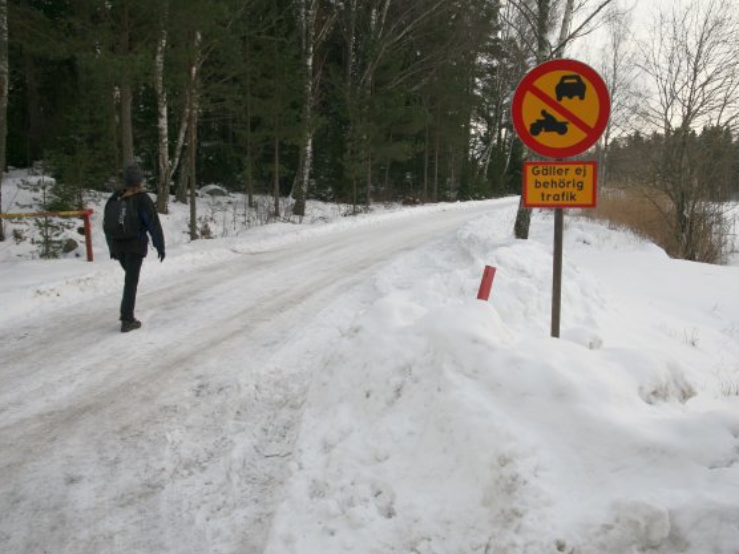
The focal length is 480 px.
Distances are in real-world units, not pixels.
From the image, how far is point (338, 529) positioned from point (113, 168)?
18.0 meters

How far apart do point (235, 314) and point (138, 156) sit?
1844 cm

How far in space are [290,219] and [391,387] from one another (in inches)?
625

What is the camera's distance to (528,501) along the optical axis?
7.62 feet

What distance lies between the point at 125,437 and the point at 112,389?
950 mm

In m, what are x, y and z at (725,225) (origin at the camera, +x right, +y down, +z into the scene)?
(10.27, -1.50, 12.82)

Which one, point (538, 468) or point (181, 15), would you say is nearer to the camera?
point (538, 468)

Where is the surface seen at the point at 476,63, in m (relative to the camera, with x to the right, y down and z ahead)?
(6.95, -13.66, 30.17)

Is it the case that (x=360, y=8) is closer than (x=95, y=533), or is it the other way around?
(x=95, y=533)

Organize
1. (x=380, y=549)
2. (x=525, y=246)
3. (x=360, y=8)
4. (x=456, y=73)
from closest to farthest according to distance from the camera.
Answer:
(x=380, y=549)
(x=525, y=246)
(x=360, y=8)
(x=456, y=73)

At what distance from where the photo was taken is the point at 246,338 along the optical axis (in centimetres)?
568

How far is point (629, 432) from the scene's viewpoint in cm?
250

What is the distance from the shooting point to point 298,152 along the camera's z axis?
23.4 meters

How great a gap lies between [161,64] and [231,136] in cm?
895

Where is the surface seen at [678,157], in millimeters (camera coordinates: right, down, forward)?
(8556, -3307, 12439)

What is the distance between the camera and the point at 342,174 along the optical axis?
80.7 feet

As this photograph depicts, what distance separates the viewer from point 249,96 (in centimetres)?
1860

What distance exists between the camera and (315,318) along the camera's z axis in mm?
6380

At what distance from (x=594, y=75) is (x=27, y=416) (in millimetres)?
5402

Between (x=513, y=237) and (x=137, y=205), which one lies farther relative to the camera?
(x=513, y=237)

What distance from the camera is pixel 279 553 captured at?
8.31 feet

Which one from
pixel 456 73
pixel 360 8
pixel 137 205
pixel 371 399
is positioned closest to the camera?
pixel 371 399

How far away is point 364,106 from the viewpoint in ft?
66.0
